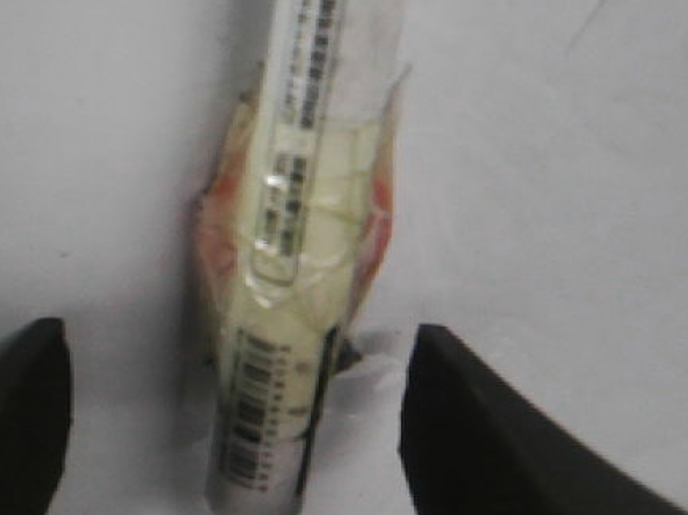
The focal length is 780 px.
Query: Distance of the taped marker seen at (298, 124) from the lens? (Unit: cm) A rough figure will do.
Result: Roughly 9cm
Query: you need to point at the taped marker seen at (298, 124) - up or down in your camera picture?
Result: Up
